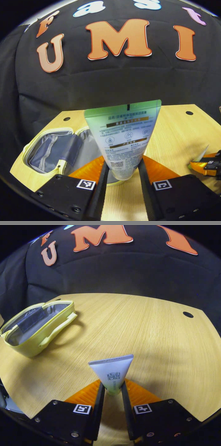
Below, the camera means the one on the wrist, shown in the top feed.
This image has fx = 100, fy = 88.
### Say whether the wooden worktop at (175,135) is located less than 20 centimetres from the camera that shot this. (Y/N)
N.

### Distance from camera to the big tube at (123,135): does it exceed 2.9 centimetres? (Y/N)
Y.

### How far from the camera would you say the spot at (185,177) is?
5.2 centimetres.

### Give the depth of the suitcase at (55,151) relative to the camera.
37.9 centimetres.

